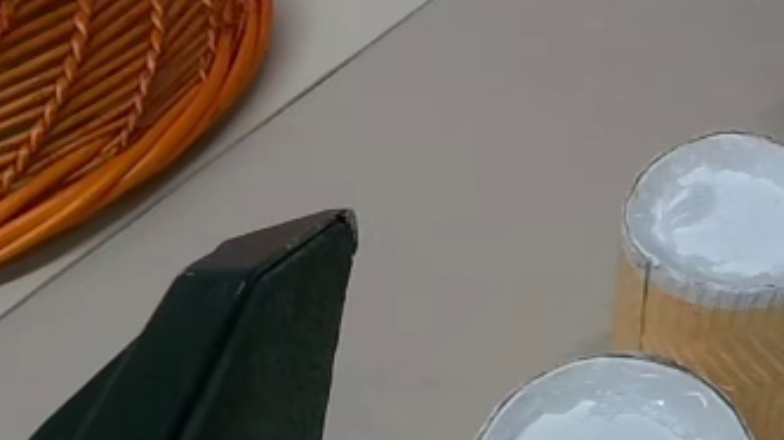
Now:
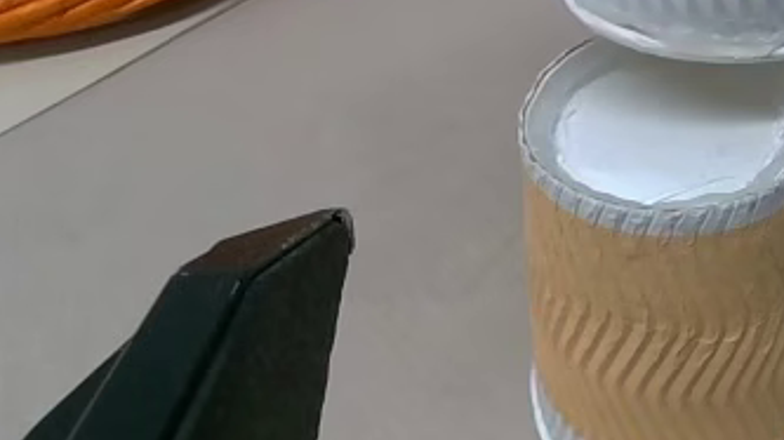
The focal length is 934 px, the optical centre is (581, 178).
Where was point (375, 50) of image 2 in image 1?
hidden
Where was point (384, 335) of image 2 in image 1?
out of view
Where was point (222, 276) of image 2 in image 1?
on the gripper
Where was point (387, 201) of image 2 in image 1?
out of view
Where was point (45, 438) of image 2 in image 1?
on the gripper
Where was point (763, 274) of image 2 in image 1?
out of view
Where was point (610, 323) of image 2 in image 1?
out of view
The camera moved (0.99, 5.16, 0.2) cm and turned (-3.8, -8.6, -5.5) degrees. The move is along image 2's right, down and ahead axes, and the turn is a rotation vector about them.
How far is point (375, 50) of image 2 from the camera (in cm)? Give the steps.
Match in image 1: hidden, so can't triangulate
Estimated depth ~ 31.5 cm
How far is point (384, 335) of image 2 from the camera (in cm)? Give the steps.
Match in image 1: out of view, so can't triangulate
Estimated depth ~ 22.8 cm
